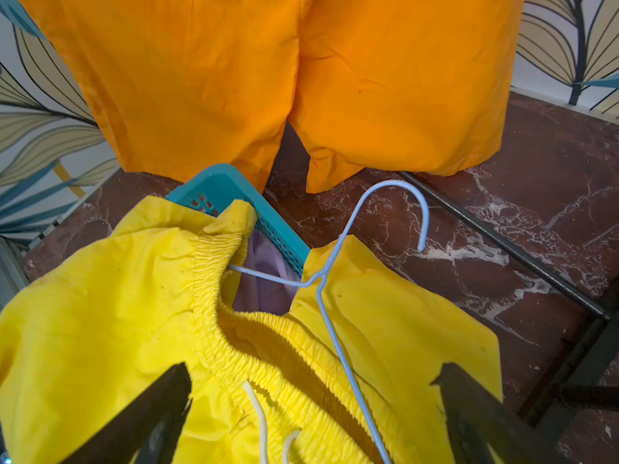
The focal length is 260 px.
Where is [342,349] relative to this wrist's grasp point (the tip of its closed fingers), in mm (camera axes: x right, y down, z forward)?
(23, 31, 96)

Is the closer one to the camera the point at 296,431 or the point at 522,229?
the point at 296,431

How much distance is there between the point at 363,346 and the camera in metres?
0.192

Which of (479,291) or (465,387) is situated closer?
(465,387)

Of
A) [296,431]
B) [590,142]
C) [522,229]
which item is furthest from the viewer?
[590,142]

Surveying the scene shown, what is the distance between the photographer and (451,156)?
1.062 ft

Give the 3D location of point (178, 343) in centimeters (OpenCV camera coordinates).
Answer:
(-11.6, 9.2, 23.4)

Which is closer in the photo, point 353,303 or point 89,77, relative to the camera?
point 353,303

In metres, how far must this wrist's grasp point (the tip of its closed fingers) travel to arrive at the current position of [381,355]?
0.111

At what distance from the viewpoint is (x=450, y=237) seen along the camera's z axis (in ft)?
1.122

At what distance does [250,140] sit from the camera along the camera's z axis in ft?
1.161

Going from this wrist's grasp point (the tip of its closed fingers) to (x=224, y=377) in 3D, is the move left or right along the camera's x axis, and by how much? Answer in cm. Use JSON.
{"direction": "left", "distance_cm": 6.6}

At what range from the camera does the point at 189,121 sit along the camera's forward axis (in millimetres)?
373

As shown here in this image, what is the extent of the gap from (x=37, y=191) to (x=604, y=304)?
33.94 inches

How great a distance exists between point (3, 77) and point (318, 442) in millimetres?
623

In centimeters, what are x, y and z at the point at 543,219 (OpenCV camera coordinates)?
(30.0, -1.5, 33.1)

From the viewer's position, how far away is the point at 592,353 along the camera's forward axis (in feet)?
0.824

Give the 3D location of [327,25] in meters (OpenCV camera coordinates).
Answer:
(0.019, -0.207, 0.276)

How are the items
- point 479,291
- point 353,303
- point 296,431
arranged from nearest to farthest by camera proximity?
point 296,431, point 353,303, point 479,291

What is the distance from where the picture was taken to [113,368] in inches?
9.14

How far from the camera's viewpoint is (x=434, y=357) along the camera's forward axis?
185 millimetres

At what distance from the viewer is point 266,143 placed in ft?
1.186

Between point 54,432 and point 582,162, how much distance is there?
0.634m

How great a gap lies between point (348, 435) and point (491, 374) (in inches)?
4.00

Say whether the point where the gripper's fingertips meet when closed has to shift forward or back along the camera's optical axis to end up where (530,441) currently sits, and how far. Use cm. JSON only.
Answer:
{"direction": "back", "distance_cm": 3.5}

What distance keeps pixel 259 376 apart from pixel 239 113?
0.995ft

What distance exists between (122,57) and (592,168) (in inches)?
24.33
